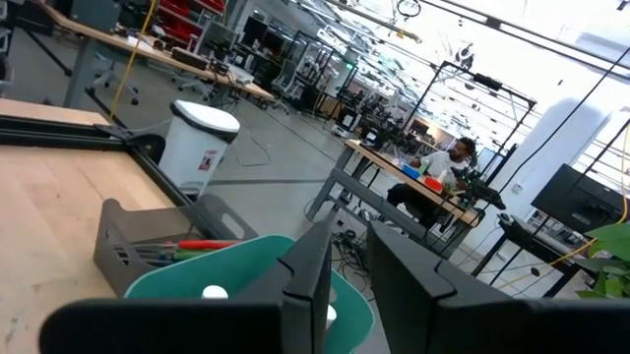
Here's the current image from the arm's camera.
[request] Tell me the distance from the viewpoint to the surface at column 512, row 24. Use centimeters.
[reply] 303.2
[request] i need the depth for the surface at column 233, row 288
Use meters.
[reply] 0.425
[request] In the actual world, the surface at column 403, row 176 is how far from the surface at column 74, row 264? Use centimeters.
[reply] 237.7
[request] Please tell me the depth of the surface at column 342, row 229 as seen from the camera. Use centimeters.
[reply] 310.0
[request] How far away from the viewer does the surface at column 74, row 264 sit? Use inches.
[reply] 15.7
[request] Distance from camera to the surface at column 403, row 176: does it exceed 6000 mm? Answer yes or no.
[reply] no
